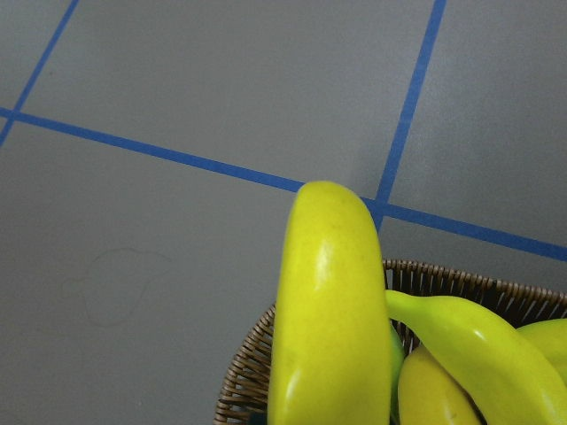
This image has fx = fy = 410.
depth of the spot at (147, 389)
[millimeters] Its depth is about 326 mm.
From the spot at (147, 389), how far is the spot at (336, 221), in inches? roughly 10.0 in
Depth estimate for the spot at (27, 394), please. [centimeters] 34.7 cm or so.
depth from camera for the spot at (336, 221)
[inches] Maybe 6.1 in.
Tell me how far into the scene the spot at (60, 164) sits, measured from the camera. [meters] Around 0.412 m.
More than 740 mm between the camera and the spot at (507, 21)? no
